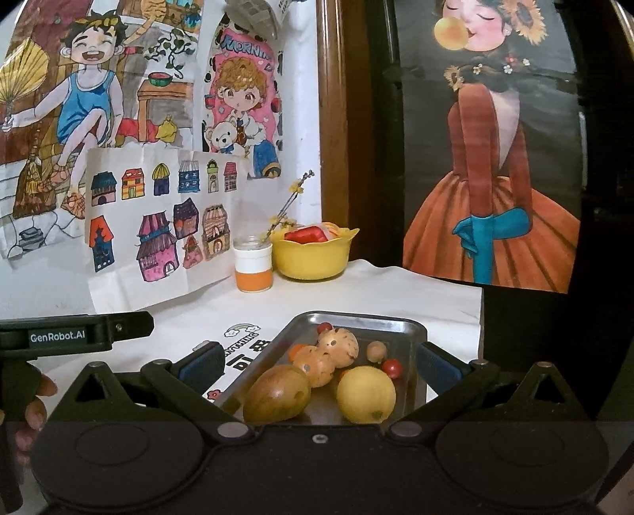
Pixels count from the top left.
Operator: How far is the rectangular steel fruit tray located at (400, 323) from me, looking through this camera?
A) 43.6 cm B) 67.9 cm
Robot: A)
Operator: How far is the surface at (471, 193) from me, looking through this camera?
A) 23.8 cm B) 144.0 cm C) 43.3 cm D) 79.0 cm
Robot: D)
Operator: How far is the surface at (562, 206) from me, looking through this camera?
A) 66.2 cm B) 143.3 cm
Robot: A)
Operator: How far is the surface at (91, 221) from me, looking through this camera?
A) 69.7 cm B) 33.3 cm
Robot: B)
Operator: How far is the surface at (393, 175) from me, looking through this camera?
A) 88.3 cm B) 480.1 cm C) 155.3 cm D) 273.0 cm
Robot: A)
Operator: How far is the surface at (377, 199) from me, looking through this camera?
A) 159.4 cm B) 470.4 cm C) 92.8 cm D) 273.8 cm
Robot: C)
